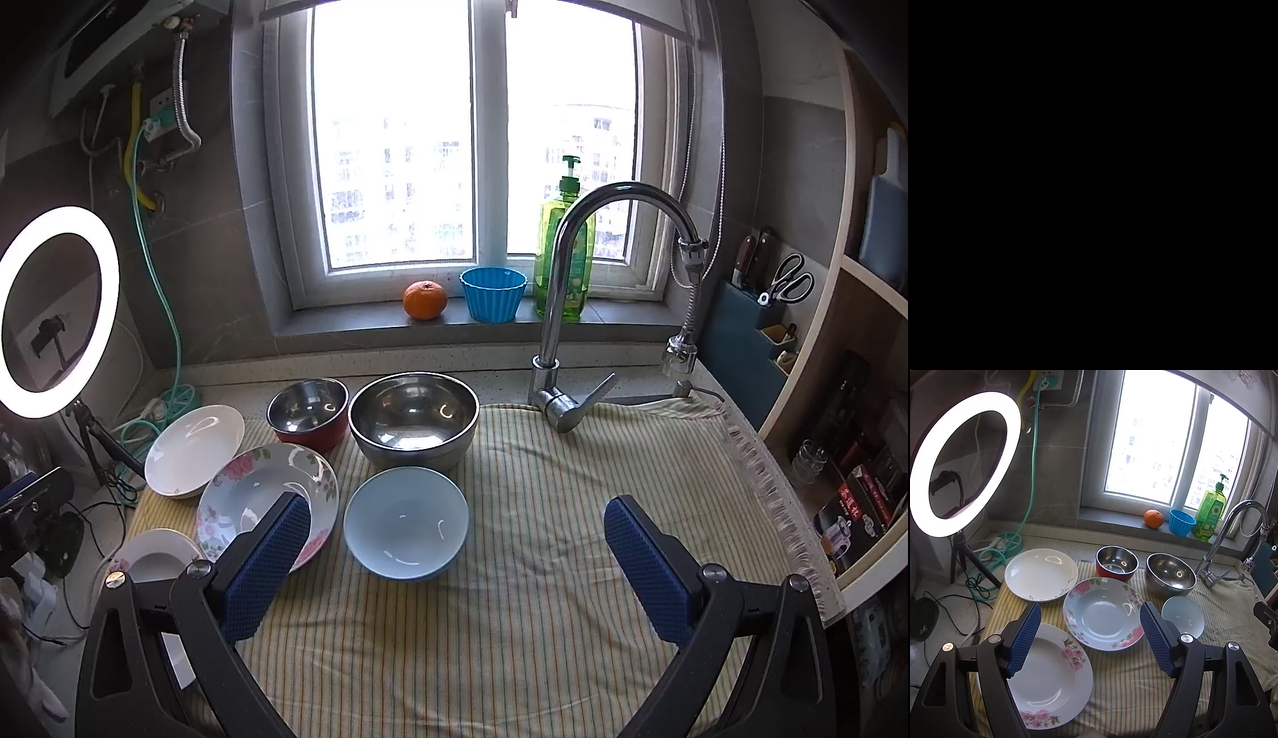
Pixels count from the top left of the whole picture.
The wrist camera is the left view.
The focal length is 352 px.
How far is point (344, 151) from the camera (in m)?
0.49
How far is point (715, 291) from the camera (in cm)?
52.4
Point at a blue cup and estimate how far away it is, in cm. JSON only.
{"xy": [492, 295], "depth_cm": 52.7}
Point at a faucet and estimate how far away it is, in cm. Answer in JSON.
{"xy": [553, 317], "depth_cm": 39.9}
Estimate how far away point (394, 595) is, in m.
0.28
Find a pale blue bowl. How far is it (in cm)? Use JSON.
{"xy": [406, 523], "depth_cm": 31.1}
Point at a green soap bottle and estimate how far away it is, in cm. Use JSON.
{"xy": [580, 269], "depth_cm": 52.3}
